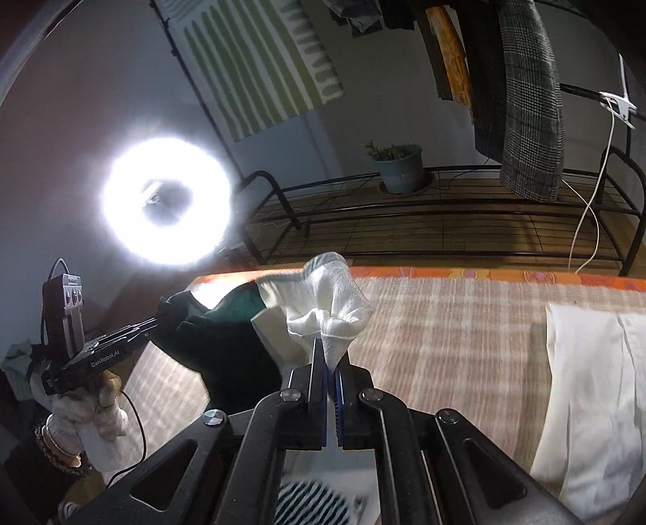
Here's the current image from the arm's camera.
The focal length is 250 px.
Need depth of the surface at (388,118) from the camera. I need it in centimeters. 101.0 cm.
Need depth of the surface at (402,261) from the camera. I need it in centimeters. 82.0 cm.
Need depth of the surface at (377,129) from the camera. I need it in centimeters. 107.5 cm.
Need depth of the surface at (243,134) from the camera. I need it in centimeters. 72.4 cm.
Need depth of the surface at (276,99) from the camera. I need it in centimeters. 60.1 cm.
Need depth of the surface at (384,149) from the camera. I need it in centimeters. 67.4 cm.
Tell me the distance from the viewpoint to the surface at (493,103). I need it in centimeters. 36.9 cm.
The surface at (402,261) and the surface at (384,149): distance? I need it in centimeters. 37.6 cm.
